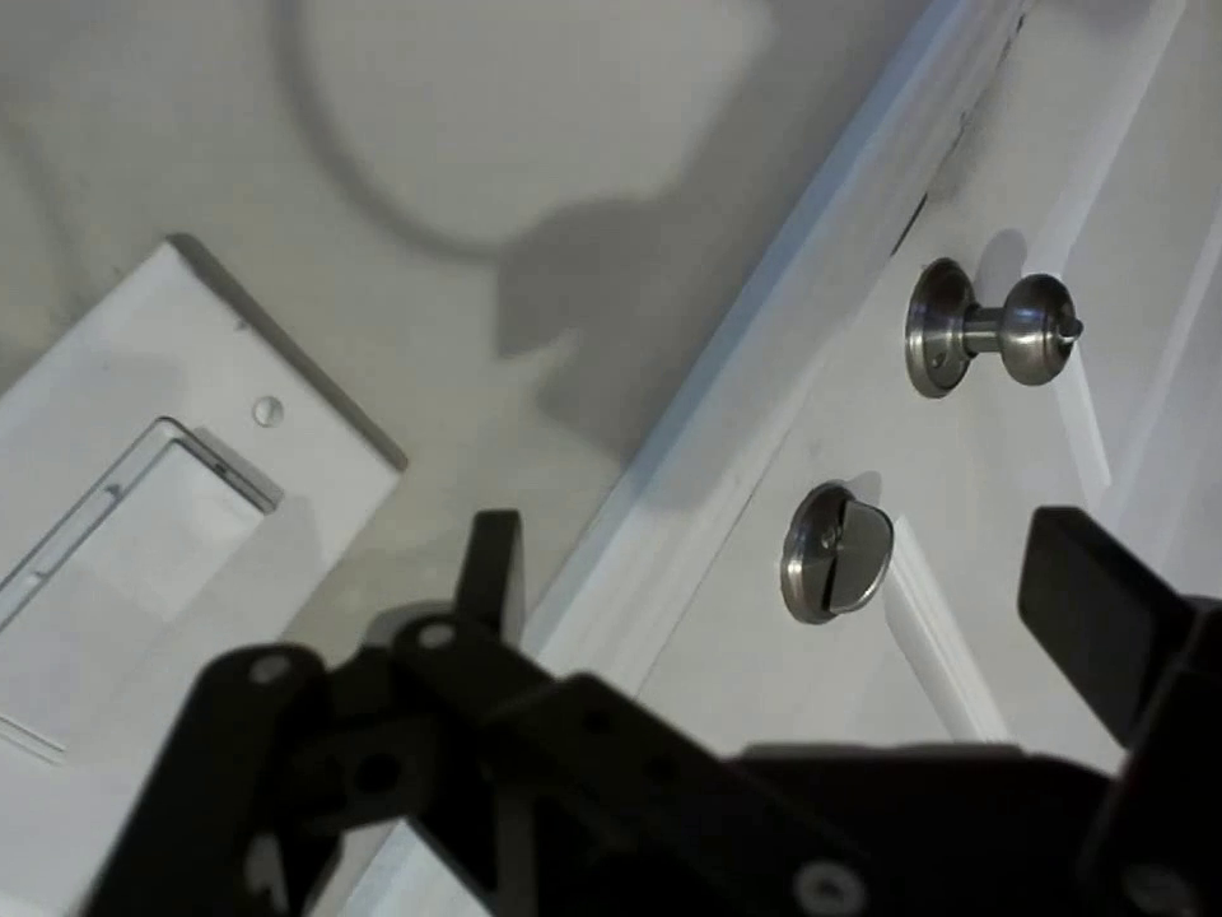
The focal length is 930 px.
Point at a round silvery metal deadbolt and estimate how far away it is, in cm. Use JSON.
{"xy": [858, 558], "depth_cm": 40.2}
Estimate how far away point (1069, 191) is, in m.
0.579
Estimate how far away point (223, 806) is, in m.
0.086
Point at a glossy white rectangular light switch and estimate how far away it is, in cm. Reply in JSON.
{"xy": [103, 587], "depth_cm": 18.9}
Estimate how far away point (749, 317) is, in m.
0.331
